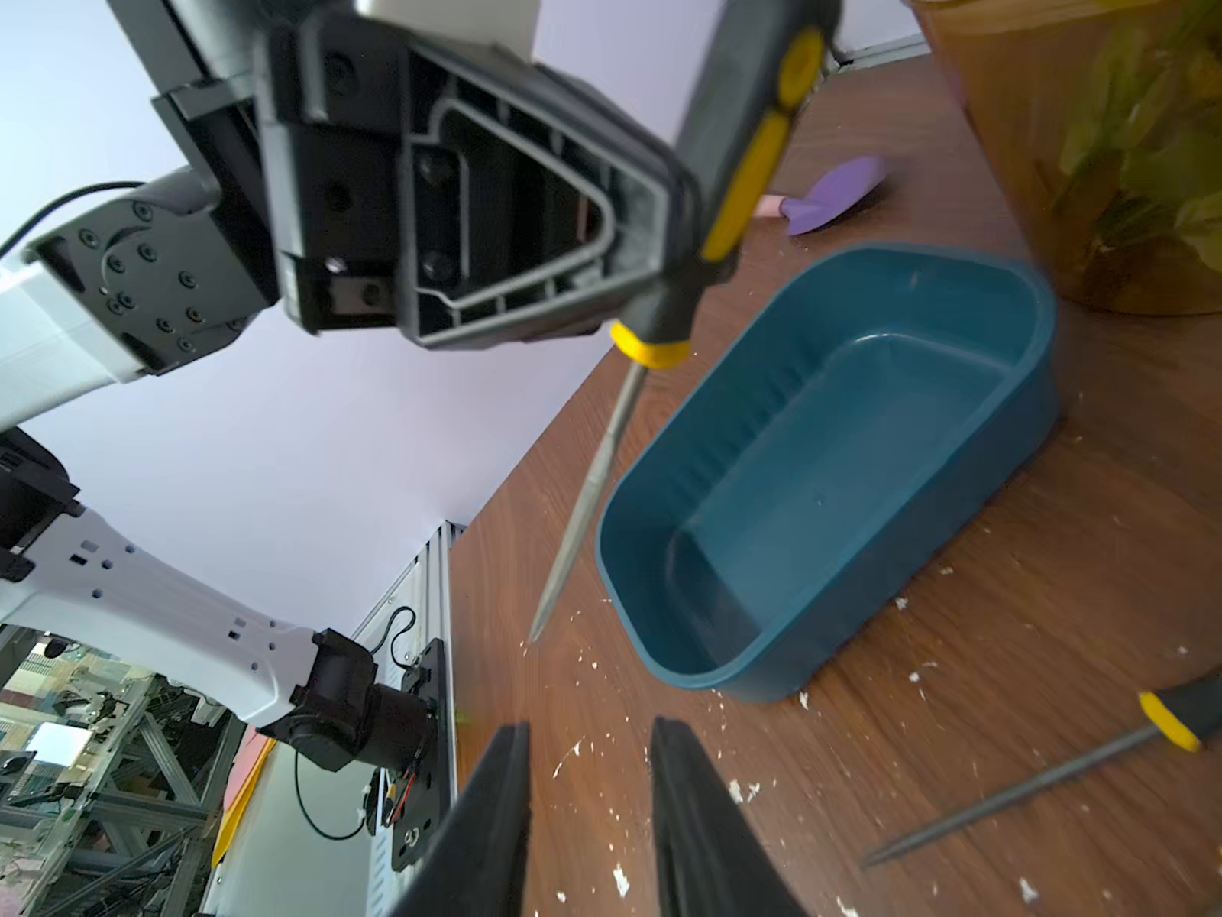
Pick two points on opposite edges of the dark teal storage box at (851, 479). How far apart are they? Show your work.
Actual span ≈ 16.4 cm
Endpoints: (722, 360), (933, 554)
Span in the image = √((933 - 722)² + (554 - 360)²) = 287 px
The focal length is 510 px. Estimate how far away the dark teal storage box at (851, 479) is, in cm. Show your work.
Depth = focal length · actual span / span in the image = 510 · 16.4 / 287 = 29.1 cm
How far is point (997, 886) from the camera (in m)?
0.182
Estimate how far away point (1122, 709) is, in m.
0.180
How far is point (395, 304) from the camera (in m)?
0.144
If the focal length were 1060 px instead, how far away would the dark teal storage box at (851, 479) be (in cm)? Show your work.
Depth = focal length · actual span / span in the image = 1060 · 16.4 / 287 = 60.6 cm
